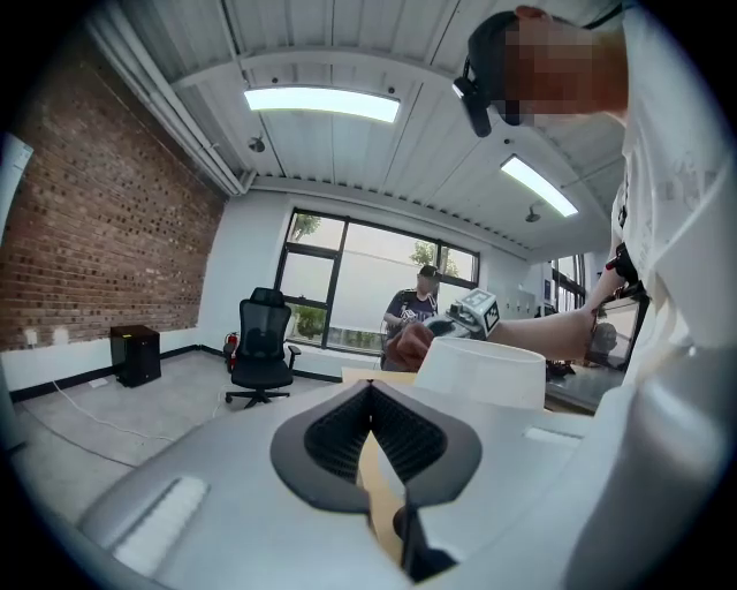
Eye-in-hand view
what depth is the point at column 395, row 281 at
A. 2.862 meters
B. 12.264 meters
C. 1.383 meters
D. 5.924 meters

A. 2.862 meters

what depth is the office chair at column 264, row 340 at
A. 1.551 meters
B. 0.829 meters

A. 1.551 meters

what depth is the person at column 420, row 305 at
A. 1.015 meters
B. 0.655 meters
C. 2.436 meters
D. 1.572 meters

D. 1.572 meters

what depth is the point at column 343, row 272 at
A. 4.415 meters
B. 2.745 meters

B. 2.745 meters

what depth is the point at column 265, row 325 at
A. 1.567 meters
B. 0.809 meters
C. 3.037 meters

A. 1.567 meters

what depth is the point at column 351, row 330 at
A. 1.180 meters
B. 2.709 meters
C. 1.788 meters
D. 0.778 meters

B. 2.709 meters

